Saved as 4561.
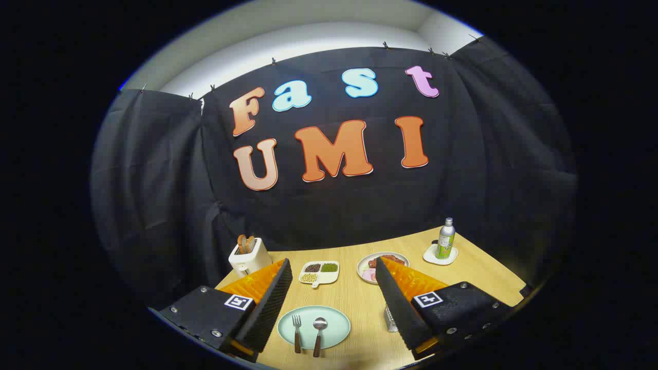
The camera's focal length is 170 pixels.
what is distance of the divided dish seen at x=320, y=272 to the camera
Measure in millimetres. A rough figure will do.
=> Roughly 595 mm
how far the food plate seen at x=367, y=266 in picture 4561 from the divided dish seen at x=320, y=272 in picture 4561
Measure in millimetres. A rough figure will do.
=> Roughly 188 mm
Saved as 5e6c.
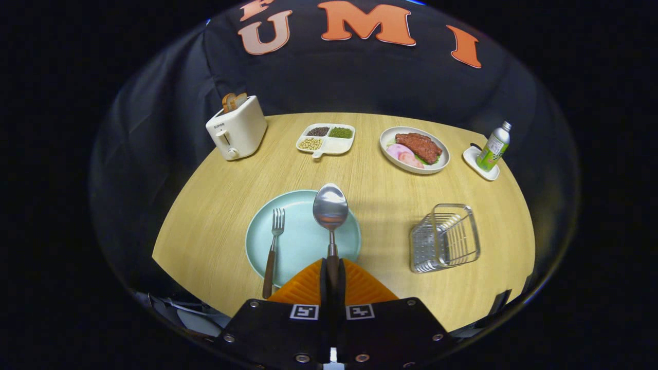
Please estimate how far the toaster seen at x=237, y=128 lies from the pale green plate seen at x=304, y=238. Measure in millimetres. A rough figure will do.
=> Roughly 365 mm
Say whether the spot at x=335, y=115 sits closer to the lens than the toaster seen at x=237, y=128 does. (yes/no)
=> No
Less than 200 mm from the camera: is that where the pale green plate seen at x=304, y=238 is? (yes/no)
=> No
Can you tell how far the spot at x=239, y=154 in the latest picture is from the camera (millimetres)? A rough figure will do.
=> Roughly 434 mm
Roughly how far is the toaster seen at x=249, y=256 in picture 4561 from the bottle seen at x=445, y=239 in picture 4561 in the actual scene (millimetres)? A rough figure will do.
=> Roughly 714 mm
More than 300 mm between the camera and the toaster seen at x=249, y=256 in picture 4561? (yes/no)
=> Yes
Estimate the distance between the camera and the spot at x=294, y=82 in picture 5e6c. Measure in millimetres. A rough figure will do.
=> Roughly 601 mm
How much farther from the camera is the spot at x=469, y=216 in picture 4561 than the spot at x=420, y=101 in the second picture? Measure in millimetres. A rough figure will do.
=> 271 mm
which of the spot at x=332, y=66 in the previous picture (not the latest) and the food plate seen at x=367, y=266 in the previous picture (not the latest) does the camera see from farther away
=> The spot at x=332, y=66 in the previous picture (not the latest)
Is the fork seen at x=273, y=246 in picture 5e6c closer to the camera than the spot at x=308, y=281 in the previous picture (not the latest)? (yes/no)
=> Yes
